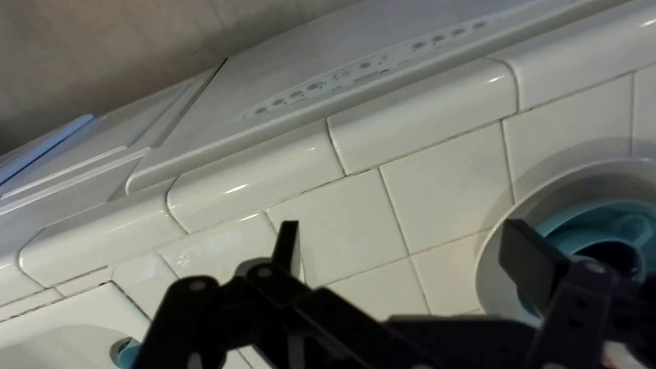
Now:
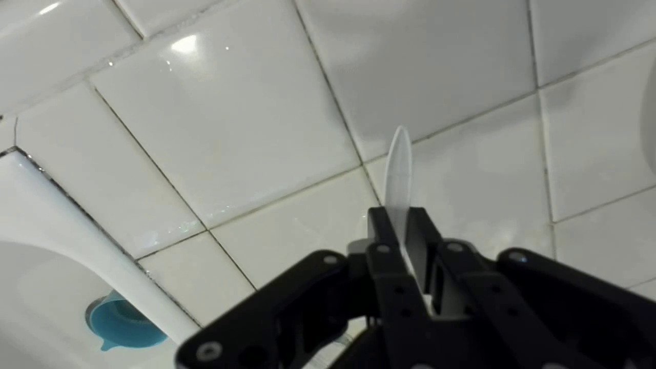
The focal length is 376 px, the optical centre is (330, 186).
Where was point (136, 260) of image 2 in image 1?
hidden
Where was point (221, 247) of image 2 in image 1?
hidden
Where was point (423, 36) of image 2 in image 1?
[339, 232]
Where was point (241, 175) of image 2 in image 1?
hidden
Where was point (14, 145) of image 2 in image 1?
[110, 279]
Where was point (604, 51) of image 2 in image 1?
[445, 238]
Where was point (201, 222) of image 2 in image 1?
hidden
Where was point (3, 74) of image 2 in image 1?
[112, 248]
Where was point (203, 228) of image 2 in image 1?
hidden
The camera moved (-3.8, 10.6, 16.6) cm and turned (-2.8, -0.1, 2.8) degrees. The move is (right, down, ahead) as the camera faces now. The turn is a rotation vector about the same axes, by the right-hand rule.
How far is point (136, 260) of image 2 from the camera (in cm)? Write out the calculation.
Match in image 1: hidden, so can't triangulate
Depth ≈ 25.7 cm
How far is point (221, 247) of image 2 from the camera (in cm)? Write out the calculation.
Match in image 1: hidden, so can't triangulate
Depth ≈ 26.1 cm
